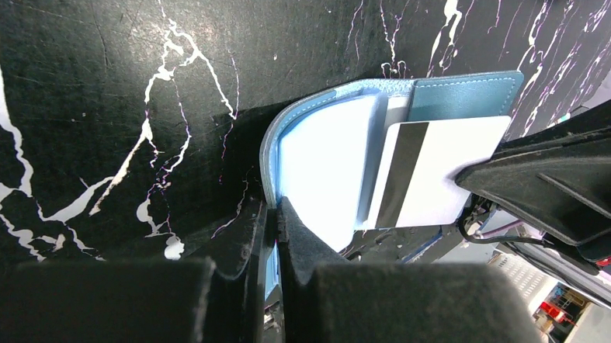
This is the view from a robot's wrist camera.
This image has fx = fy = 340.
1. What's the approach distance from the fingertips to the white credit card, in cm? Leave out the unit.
2.7
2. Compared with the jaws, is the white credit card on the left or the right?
right
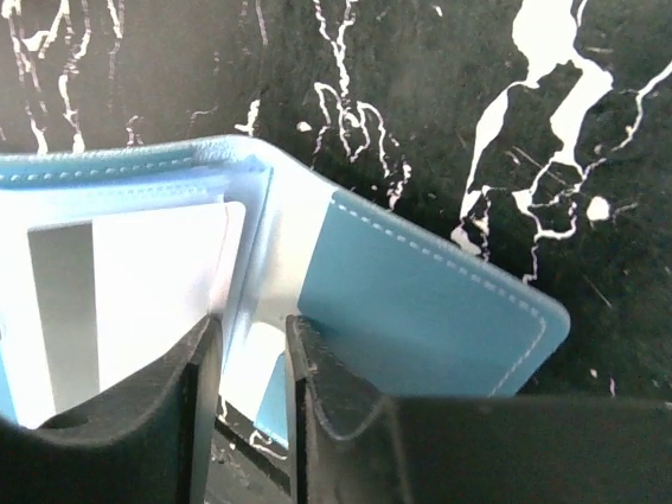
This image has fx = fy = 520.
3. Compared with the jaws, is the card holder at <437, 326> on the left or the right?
right
